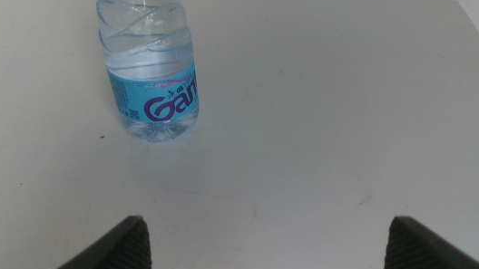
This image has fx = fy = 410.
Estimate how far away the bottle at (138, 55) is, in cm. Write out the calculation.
True size ≈ 6.2 cm
Opposite edges: (105, 59), (192, 49)
Size in pixels = √((192 - 105)² + (59 - 49)²) = 88 px
Distance from the camera = focal length · true size / size in pixels = 410 · 6.2 / 88 = 28.9 cm
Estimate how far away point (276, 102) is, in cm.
38.9
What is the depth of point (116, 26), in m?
0.273
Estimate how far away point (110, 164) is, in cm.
32.1
